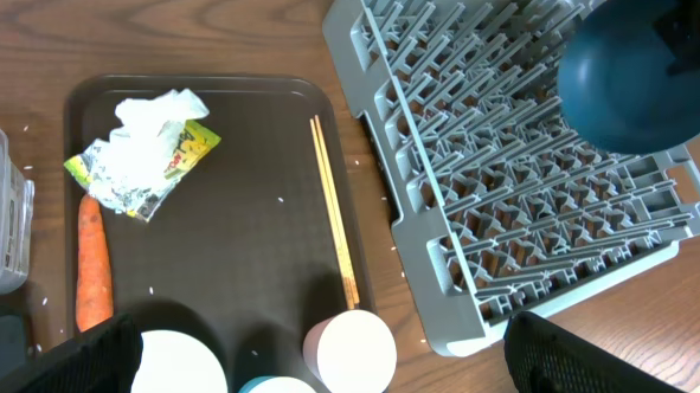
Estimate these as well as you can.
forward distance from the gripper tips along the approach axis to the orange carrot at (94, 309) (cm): 19
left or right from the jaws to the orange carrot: left
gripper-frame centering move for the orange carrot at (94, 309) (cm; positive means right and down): (-20, 17)
